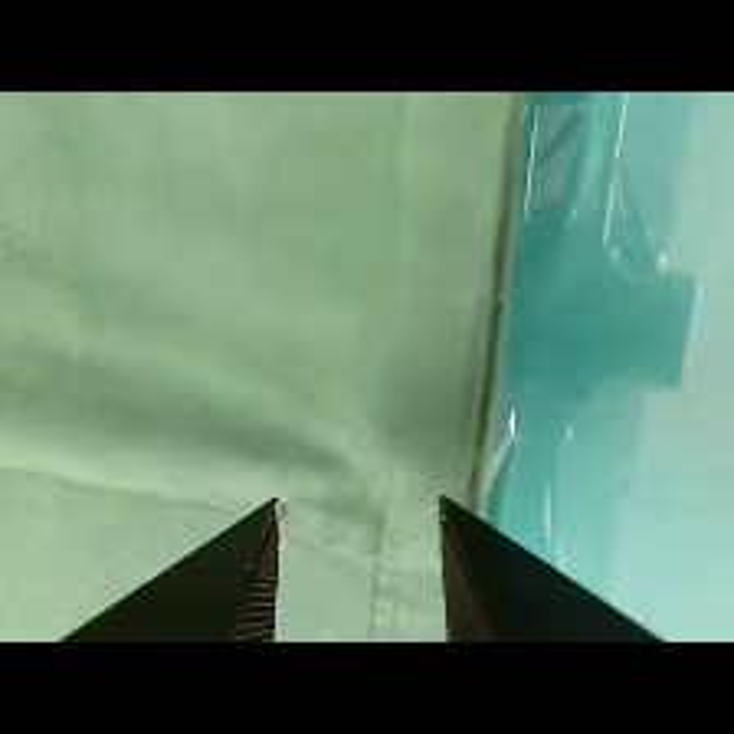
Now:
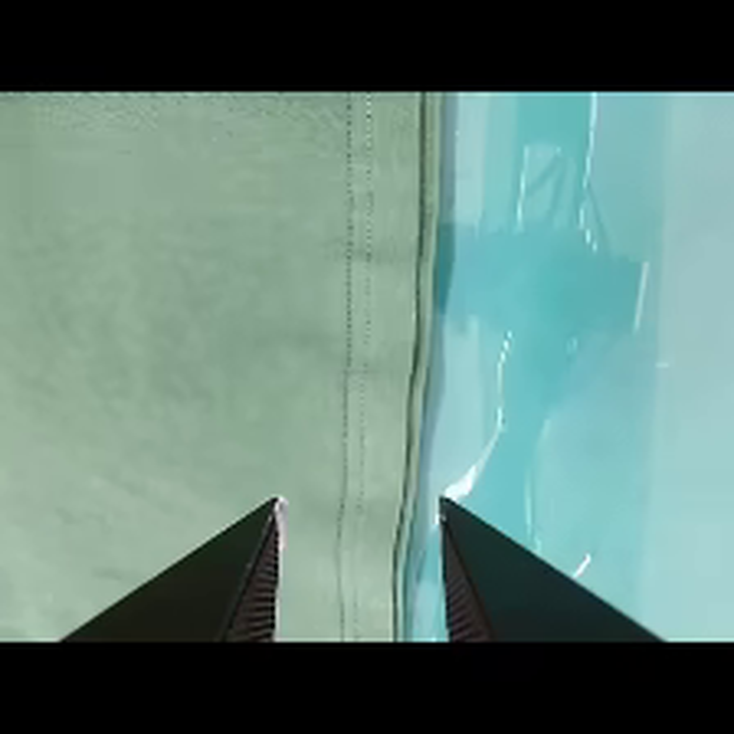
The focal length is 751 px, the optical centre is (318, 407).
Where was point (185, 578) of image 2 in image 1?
on the gripper
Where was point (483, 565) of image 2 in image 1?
on the gripper
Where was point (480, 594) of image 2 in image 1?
on the gripper
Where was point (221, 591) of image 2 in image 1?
on the gripper
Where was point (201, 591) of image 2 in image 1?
on the gripper
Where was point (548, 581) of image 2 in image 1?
on the gripper
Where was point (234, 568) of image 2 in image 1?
on the gripper
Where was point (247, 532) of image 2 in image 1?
on the gripper
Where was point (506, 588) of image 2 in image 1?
on the gripper
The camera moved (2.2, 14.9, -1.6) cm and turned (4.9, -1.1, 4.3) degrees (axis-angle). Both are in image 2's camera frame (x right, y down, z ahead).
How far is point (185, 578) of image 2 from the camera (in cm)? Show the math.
In image 1: it moves with the camera, so can't triangulate
Estimated depth: about 12.3 cm
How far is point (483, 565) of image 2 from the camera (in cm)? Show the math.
In image 1: it moves with the camera, so can't triangulate
Estimated depth: about 13.3 cm
